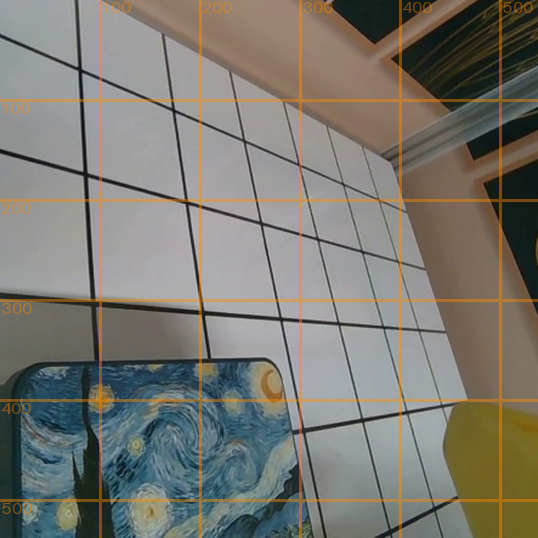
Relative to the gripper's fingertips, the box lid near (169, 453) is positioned 1.8 cm to the left, 11.8 cm down and 9.4 cm forward.
